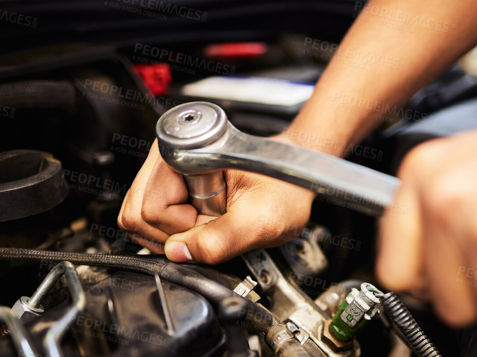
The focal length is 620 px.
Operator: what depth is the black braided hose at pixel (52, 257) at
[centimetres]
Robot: 30.3
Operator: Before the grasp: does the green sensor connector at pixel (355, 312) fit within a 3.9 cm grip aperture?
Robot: Yes.
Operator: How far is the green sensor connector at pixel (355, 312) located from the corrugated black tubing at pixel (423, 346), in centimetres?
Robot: 3.7
